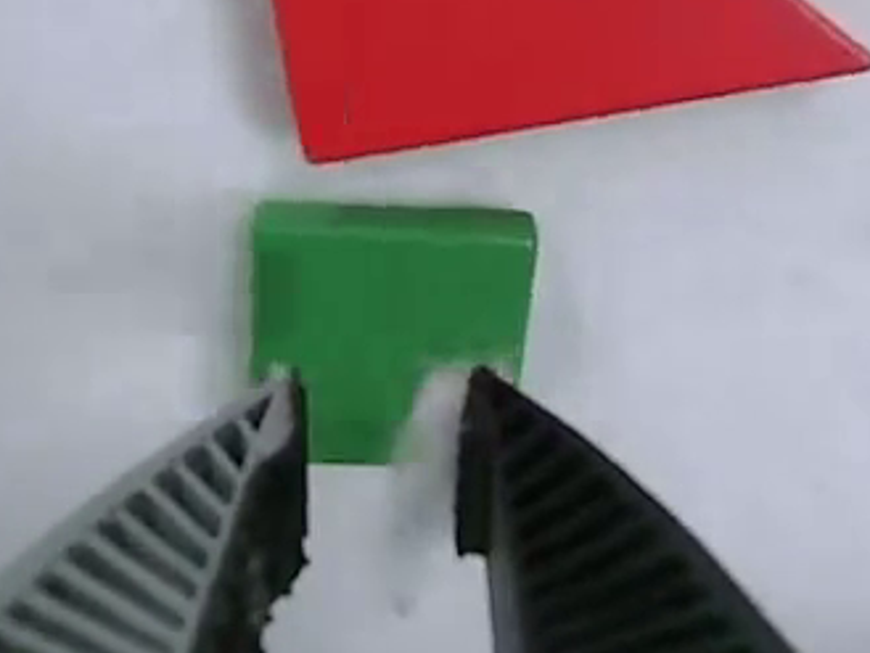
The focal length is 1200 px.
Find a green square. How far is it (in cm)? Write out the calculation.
Location: (371, 294)
Opposite edges: (255, 331), (524, 331)
Apparent size = 524 - 255 = 269 px
Real size ≈ 3.4 cm
Distance = focal length × real size / apparent size = 1200 × 3.4 / 269 = 15.2 cm
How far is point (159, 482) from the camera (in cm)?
11.2
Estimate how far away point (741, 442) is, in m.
0.170
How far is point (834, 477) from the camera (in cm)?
17.4
